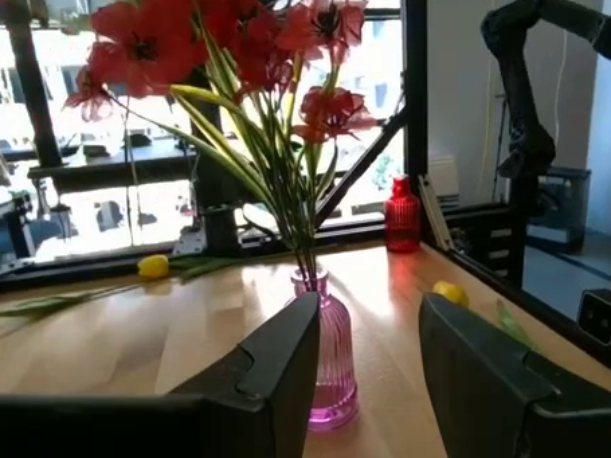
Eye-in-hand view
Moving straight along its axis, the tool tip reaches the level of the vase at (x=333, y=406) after 18.8 centimetres.
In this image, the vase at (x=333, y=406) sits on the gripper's left.
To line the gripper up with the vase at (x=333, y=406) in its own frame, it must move 19.8 centimetres down.
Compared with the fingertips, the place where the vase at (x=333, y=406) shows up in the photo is lower.
